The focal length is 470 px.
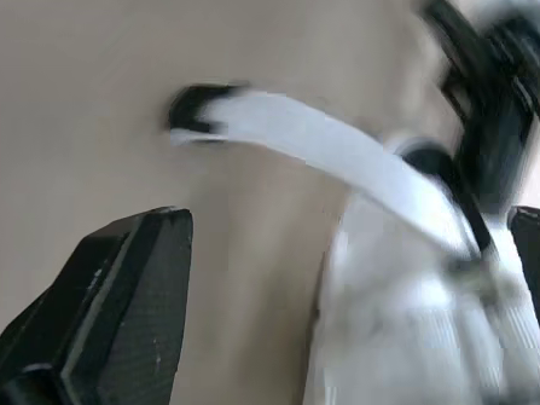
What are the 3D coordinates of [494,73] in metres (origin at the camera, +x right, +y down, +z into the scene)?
(0.088, -0.051, 0.177)

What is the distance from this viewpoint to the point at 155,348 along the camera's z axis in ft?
0.25

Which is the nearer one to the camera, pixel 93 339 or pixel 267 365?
pixel 93 339

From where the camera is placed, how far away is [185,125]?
5.82 inches

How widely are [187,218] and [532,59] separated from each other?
0.15 metres

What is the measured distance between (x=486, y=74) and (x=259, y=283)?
0.389ft

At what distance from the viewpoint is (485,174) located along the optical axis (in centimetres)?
17.1

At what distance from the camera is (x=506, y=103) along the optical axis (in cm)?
17.5

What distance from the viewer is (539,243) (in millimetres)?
88

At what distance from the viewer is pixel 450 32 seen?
0.18m

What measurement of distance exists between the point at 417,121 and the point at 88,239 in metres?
0.21

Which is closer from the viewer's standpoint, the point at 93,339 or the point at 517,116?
the point at 93,339

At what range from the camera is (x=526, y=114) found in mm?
175

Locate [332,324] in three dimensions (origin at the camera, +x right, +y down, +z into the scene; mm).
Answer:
(23, 44, 173)

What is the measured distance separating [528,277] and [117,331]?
0.258 feet

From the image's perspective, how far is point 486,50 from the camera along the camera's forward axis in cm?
17.9

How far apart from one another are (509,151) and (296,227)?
0.280 feet

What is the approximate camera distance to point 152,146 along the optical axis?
5.60 inches

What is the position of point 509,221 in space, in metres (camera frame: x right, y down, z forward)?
(0.053, 0.004, 0.101)
